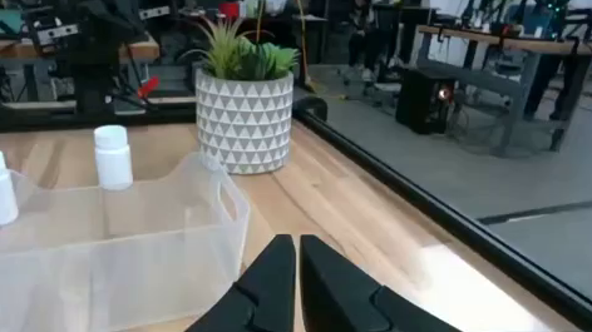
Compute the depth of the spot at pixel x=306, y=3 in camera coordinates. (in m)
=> Approximately 4.33 meters.
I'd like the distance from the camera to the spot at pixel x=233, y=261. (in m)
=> 0.29 meters from the camera.
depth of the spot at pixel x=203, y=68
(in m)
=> 0.54 meters, roughly.
